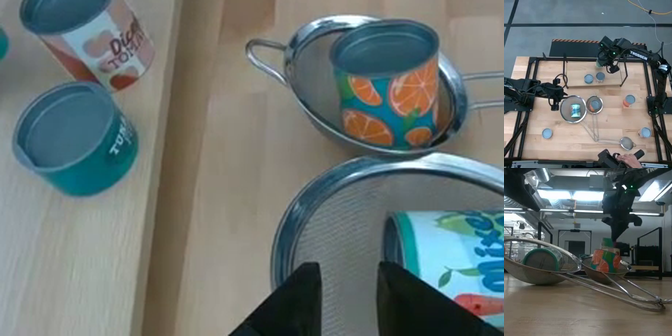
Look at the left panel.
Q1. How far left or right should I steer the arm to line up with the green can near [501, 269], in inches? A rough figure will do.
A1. My estimate is 3 in right.

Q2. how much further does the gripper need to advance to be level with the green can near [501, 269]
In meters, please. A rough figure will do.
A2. Still 0.09 m.

